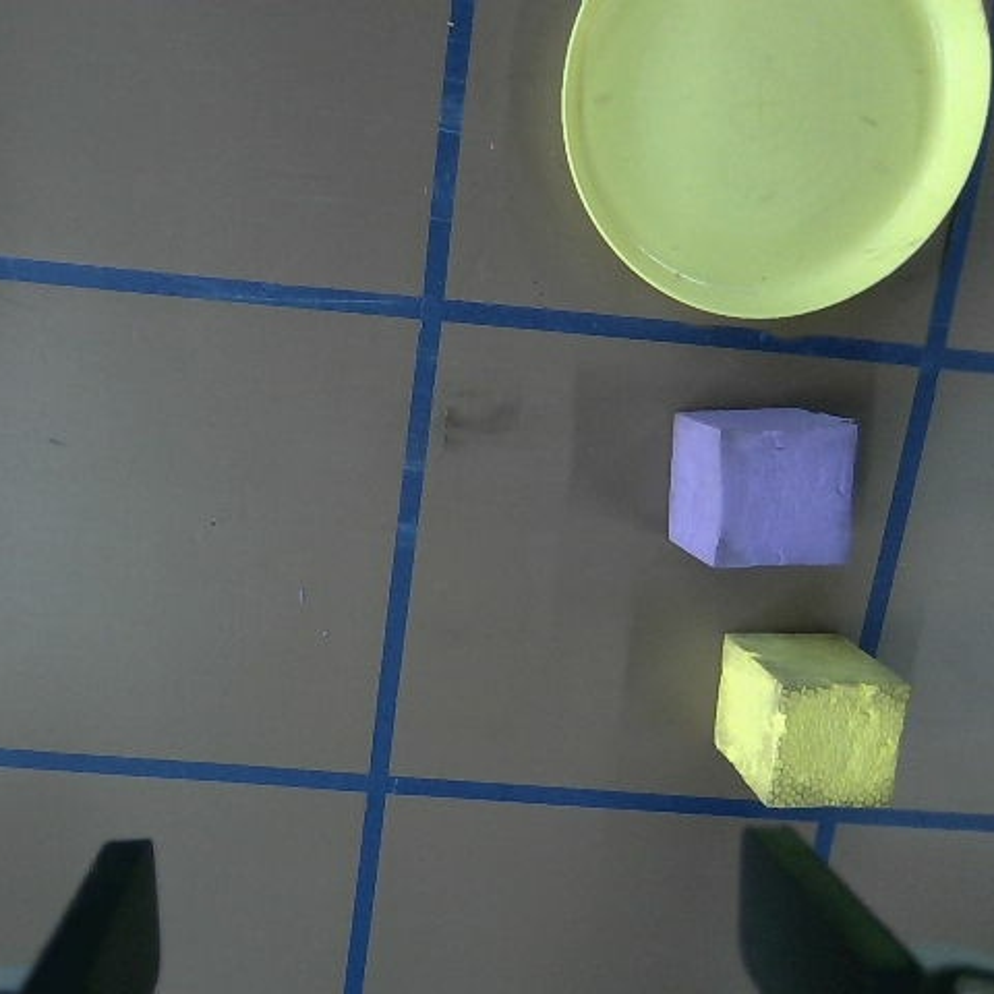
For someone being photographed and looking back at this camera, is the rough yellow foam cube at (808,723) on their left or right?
left
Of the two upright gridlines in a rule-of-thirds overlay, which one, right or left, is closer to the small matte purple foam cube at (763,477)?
right
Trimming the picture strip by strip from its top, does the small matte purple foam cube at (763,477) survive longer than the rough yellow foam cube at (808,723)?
no
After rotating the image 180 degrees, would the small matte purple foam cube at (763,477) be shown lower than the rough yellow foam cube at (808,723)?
yes
